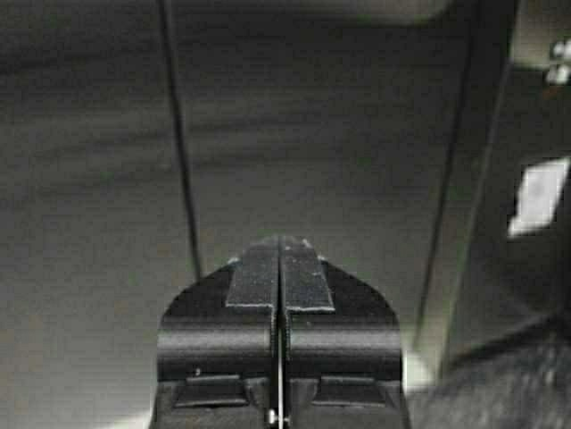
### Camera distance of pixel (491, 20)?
83.6cm

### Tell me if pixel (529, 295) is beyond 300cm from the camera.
no

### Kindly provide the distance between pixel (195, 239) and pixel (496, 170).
48.9cm

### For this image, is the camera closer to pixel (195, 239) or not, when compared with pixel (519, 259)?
yes

